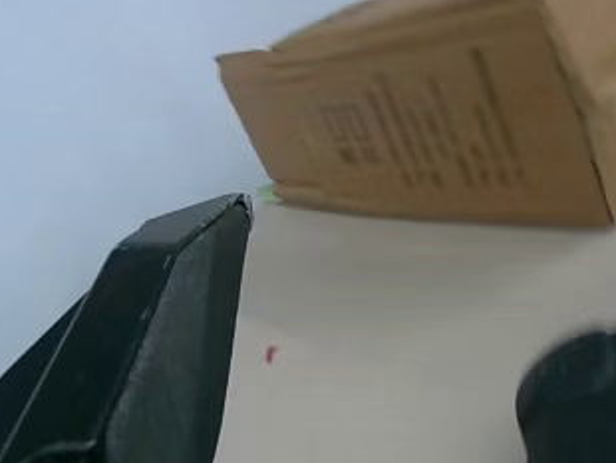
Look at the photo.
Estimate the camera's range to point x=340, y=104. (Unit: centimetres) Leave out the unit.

48.4

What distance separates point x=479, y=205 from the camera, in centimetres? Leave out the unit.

44.9

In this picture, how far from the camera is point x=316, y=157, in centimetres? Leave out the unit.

53.3

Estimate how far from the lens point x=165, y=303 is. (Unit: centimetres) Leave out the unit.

7.4

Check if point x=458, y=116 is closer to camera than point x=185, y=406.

nope

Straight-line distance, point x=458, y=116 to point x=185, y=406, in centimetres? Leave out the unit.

36.6

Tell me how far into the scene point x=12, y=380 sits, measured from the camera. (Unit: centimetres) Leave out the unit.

6.7

